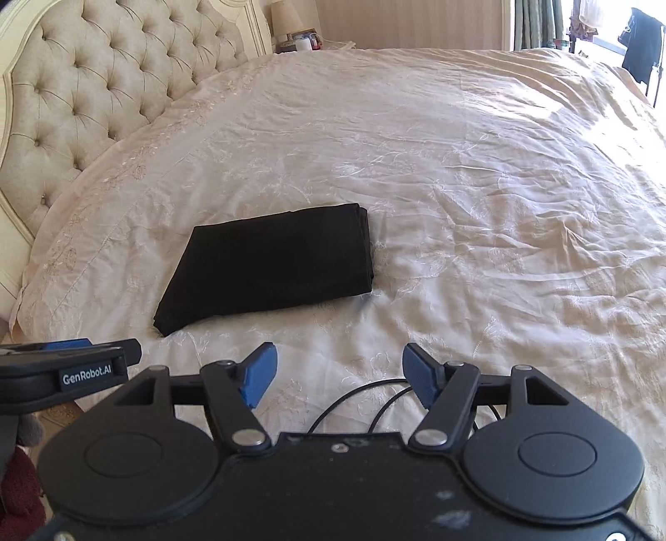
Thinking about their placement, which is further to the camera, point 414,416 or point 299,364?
point 299,364

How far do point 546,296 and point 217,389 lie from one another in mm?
420

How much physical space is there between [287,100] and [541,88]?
2.952 feet

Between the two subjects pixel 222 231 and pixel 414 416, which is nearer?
pixel 414 416

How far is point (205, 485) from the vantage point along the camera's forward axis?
4.1 centimetres

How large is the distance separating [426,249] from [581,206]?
330mm

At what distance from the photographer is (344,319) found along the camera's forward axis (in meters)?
0.387

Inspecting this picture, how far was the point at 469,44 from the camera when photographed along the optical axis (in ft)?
5.197

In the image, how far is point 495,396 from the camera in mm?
78

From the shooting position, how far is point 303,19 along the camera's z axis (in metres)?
1.811

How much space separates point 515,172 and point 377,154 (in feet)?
0.940

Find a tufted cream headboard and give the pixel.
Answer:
(105, 82)

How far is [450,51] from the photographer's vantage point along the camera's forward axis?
109.8 centimetres

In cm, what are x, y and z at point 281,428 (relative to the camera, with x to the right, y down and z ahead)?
(-6.3, 16.2, 29.4)

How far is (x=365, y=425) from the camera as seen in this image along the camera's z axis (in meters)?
0.292

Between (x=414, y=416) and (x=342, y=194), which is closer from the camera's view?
(x=414, y=416)

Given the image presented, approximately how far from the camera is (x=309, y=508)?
40mm

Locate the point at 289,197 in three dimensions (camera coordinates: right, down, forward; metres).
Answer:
(-0.097, -0.140, 0.557)

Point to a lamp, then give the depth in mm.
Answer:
[291,26], 1499 mm
